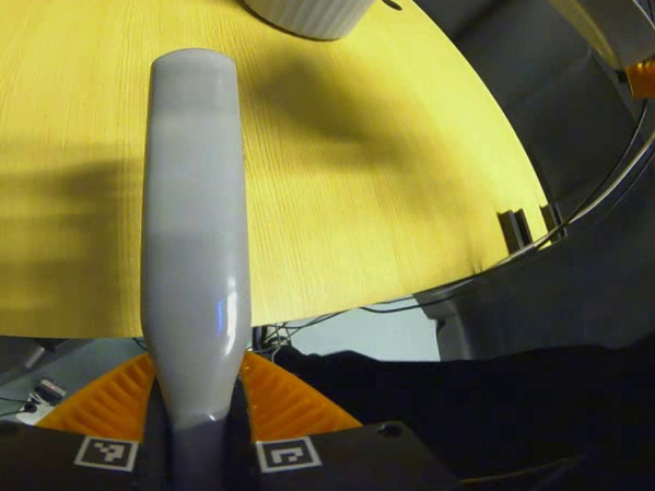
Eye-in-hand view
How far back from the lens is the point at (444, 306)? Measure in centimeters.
146.9 cm
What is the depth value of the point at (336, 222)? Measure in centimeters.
32.2 cm
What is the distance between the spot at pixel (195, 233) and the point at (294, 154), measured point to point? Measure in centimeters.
24.1 cm
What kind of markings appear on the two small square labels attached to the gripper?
Black-and-white fiducial-style patterns
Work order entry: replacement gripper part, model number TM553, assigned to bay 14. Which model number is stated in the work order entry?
TM553
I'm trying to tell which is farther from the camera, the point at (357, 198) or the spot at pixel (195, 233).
the point at (357, 198)
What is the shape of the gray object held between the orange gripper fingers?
Long and narrow with a rounded end
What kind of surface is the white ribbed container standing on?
A yellow wood-grain tabletop
